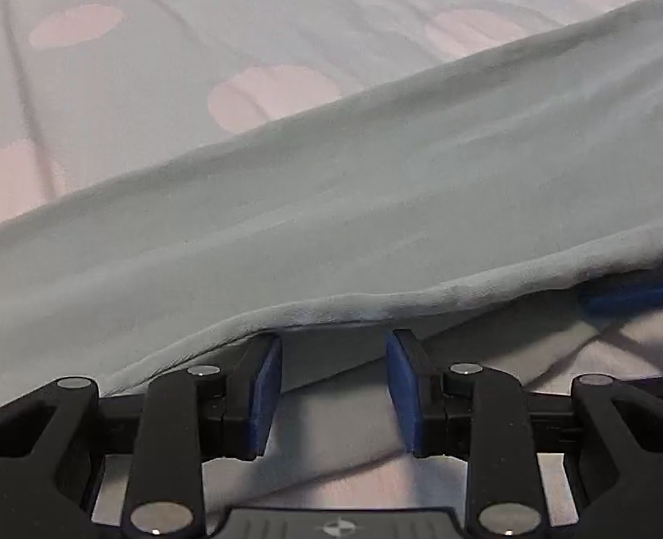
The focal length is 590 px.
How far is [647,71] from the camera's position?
0.323 m

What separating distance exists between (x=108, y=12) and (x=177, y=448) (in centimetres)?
39.0

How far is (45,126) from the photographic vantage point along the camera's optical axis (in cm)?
28.2

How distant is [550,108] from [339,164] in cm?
12.5

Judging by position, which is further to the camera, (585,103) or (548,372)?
(585,103)

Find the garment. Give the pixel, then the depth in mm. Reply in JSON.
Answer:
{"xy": [335, 183], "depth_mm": 254}

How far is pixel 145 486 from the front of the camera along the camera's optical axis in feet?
0.229

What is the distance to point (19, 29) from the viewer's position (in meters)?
0.365

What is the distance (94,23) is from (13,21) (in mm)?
82

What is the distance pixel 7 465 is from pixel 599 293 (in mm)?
191

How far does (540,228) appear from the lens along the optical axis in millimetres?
234

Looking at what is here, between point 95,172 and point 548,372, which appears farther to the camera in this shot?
point 95,172

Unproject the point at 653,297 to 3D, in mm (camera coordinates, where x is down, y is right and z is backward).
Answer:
(12, 107, -178)

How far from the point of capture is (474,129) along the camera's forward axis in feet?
0.920

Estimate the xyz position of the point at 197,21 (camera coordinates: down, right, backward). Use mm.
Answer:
(-163, -90, -361)

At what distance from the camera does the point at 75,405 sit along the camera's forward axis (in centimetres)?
8.9

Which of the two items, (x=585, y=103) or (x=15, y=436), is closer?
(x=15, y=436)

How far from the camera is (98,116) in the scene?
288 mm
